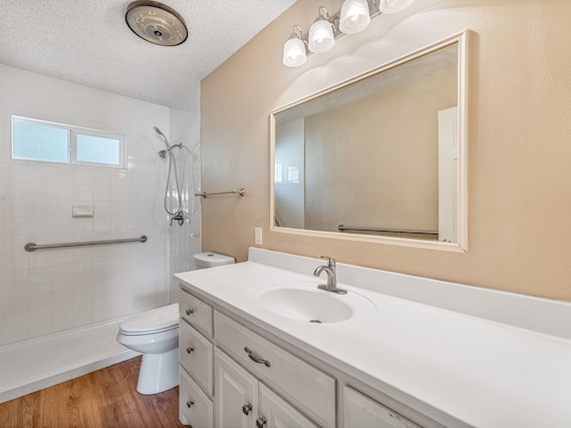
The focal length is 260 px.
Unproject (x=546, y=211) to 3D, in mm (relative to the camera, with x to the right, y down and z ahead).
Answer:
(701, -5, 725)

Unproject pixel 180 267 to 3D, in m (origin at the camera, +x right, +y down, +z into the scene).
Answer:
(-1.08, 0.54, 2.57)

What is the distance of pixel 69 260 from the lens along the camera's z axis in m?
2.17

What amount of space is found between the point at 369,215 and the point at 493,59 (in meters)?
0.64

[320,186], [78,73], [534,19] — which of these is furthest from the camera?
[78,73]

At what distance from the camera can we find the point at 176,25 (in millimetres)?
1464

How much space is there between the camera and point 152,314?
168cm

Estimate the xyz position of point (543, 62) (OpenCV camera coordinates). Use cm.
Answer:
(70, -41, 73)

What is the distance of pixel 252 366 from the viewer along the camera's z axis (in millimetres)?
833

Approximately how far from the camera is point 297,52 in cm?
126

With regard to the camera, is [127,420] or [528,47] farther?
[127,420]

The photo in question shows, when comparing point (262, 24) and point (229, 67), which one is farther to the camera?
point (229, 67)

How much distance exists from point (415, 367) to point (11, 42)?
2719 millimetres

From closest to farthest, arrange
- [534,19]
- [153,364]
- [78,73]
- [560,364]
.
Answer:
[560,364], [534,19], [153,364], [78,73]

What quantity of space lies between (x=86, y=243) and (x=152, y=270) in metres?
0.66

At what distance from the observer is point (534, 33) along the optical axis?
2.43 ft

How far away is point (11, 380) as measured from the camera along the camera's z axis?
1.53 meters

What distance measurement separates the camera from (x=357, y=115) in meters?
1.19

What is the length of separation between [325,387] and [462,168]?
78 cm

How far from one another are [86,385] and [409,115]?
7.96 ft

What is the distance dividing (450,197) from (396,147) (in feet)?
1.00

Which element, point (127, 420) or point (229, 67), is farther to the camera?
point (229, 67)

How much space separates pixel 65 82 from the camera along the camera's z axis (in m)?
2.11
